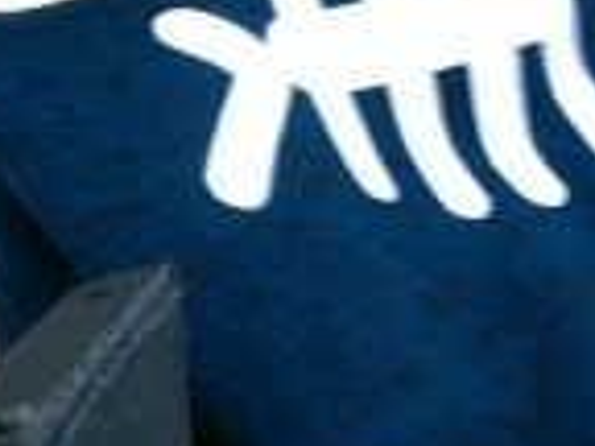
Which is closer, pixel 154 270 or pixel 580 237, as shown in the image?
pixel 154 270

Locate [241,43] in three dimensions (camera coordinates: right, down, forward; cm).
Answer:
(-0.9, -3.0, 15.7)

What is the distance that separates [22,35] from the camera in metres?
0.150

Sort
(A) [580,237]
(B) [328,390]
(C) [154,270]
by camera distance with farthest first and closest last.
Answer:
(A) [580,237] → (B) [328,390] → (C) [154,270]

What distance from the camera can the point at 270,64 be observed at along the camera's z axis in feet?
0.518

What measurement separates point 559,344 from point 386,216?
0.038 metres

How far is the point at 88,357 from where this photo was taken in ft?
0.257

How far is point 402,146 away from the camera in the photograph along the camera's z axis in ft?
0.560

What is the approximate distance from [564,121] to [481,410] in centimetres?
8.1

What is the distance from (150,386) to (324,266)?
0.052 metres

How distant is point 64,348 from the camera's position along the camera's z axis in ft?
0.264

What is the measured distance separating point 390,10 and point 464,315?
64 mm

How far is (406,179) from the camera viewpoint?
168 mm

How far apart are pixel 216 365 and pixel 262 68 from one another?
56 millimetres

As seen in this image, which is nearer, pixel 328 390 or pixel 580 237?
pixel 328 390

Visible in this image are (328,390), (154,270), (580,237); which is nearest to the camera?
(154,270)

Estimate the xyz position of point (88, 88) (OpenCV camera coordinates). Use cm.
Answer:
(-3.1, -2.0, 14.3)

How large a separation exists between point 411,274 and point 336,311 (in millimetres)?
20

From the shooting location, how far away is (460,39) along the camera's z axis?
17.9 cm

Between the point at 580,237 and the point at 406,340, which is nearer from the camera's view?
the point at 406,340

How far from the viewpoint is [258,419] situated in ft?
0.403

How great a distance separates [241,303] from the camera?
5.09 inches

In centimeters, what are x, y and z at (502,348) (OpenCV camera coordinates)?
(3.3, 2.0, 14.0)
